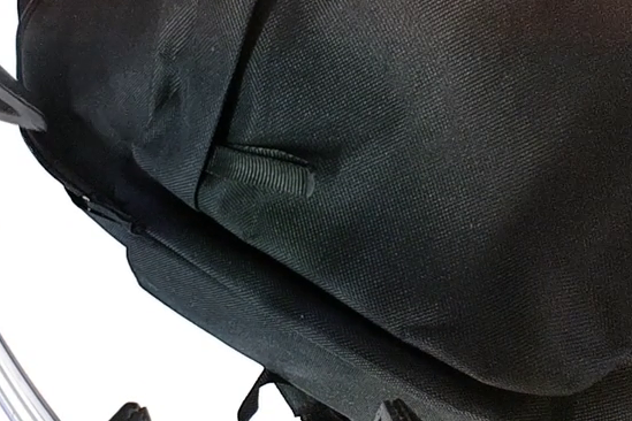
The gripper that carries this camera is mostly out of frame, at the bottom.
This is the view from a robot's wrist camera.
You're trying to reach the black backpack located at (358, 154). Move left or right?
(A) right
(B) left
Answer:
(A)
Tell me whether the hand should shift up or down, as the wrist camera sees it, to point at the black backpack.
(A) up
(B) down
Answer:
(A)
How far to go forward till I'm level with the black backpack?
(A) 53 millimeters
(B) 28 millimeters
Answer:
(A)
